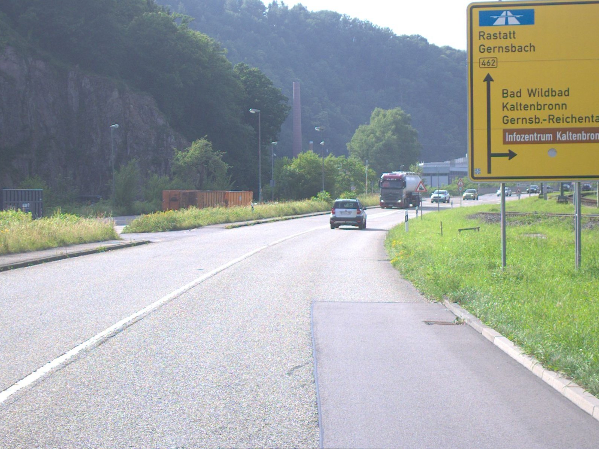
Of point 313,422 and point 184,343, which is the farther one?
point 184,343

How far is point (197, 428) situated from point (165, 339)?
572cm

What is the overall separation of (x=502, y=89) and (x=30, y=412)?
13.7 meters

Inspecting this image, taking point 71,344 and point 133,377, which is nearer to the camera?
point 133,377

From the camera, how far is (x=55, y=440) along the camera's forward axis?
831cm

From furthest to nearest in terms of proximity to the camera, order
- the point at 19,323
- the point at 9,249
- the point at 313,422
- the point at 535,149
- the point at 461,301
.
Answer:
the point at 9,249 → the point at 535,149 → the point at 461,301 → the point at 19,323 → the point at 313,422

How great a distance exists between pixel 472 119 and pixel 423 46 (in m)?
1.46

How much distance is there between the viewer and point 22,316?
1676 cm

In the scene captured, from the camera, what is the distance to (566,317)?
47.9 feet

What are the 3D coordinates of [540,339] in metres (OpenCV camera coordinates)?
(2.49, 1.18, 13.31)

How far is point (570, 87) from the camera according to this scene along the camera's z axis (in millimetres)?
21317

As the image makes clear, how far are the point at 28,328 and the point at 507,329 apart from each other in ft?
18.8

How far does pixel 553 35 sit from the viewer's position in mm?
21336

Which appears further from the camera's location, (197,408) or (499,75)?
(499,75)

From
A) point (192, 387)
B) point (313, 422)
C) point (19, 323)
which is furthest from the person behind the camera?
point (19, 323)

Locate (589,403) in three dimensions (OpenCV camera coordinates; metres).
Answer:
(2.18, 1.34, 9.69)

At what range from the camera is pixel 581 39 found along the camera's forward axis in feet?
69.7

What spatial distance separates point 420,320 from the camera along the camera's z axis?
57.7ft

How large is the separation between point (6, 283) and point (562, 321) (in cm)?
1193

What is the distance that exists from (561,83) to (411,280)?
6358 millimetres

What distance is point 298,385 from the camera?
36.0ft

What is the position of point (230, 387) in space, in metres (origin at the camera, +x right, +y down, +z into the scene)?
(-0.58, 1.36, 10.77)

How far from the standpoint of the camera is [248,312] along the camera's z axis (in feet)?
59.7
